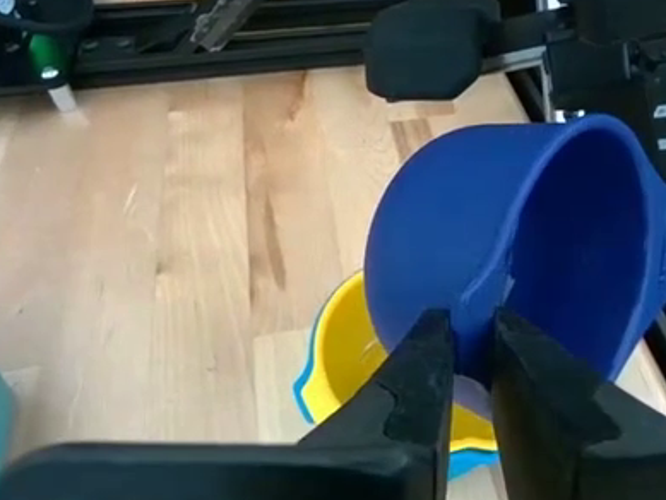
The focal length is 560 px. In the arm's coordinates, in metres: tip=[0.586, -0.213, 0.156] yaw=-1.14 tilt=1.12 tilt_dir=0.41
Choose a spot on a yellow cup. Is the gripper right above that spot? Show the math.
Yellow cup: at (350, 369)
Where the gripper would land: (465, 330)
Offset right in the picture ≈ -0.031 m
Offset up in the picture ≈ 0.057 m (measured parallel to the ground, though from here the point appears below the landing spot)
Picture right, in the arm's axes = (cos(yaw), sin(yaw)) = (cos(-1.14), sin(-1.14)) = (0.418, -0.909)
Picture up, in the arm's axes = (-sin(yaw), cos(yaw)) = (0.909, 0.418)
Move = offset right × picture right + offset up × picture up = -0.031 × (0.418, -0.909) + 0.057 × (0.909, 0.418) = (0.039, 0.052) m
New position = tip + move = (0.586, -0.213) + (0.039, 0.052) = (0.625, -0.161) m
Distance to move = √(0.039² + 0.052²) = 0.065 m
Lined up (within 0.02 m)? 0.065 ≥ 0.02, so no
